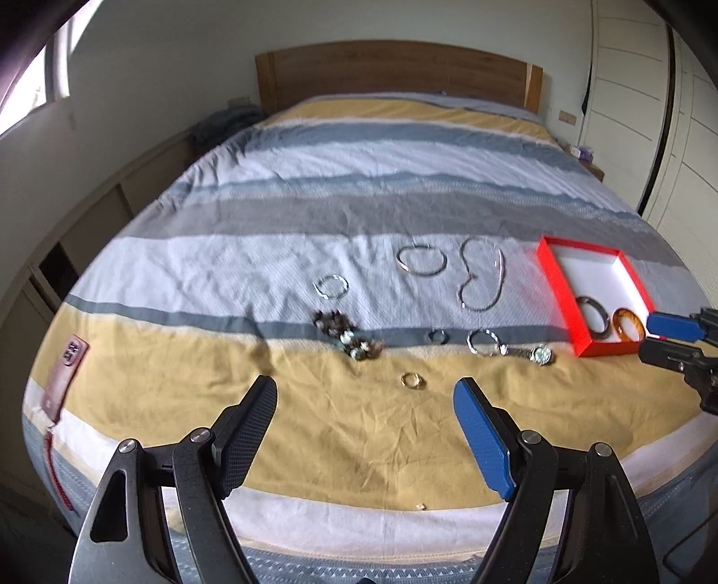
### Tell me how far it is between point (x=529, y=414) and point (x=490, y=87). Report lengths in inches. No need to be exact.
76 in.

### Which is closer to the camera if you compare point (x=389, y=123) and point (x=172, y=377)?
Point (x=172, y=377).

### Which is nearest the camera out of point (x=529, y=414) and point (x=266, y=108)?
Point (x=529, y=414).

